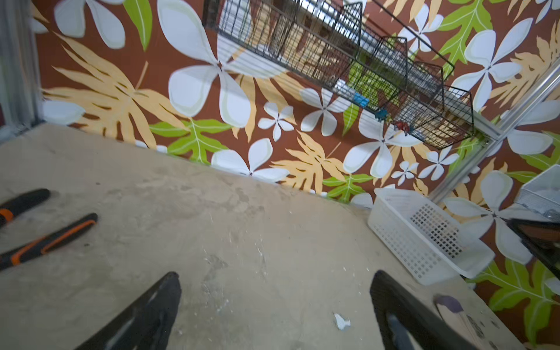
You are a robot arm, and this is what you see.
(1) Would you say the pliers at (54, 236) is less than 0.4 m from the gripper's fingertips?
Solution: Yes.
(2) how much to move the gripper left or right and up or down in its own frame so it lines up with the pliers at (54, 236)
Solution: 0.262 m left, 0.079 m down.
